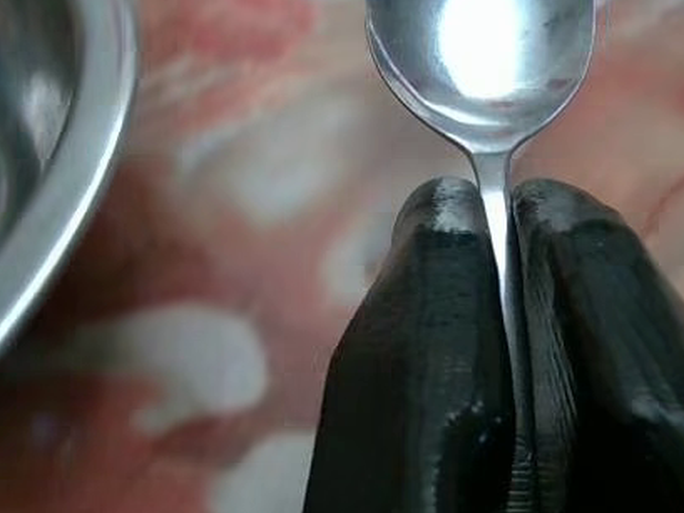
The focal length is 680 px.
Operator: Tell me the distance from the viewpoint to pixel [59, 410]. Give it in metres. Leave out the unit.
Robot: 0.12
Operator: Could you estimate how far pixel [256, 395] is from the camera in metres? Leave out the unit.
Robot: 0.12
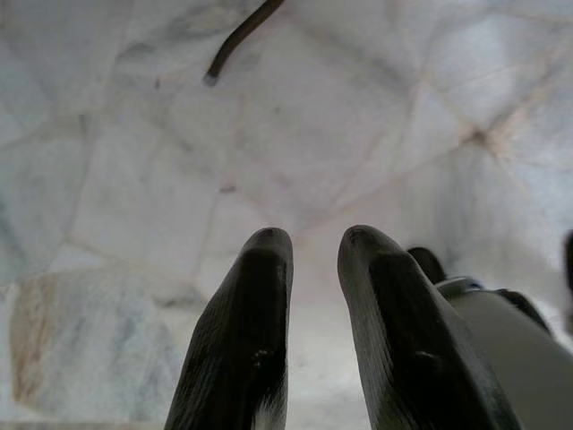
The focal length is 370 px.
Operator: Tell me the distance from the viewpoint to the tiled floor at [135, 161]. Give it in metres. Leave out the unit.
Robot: 0.83
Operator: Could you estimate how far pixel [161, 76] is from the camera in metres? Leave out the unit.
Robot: 0.83
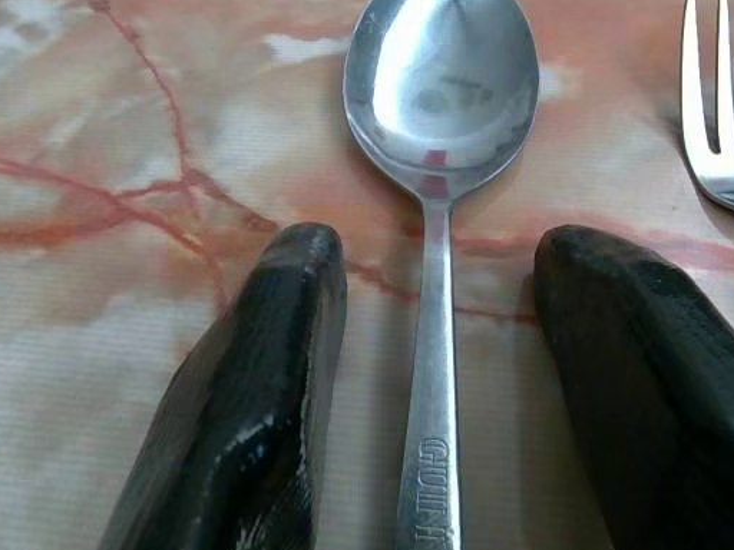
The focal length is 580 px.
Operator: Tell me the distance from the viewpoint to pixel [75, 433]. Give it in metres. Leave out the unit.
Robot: 0.09
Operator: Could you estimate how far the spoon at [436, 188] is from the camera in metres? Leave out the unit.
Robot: 0.12
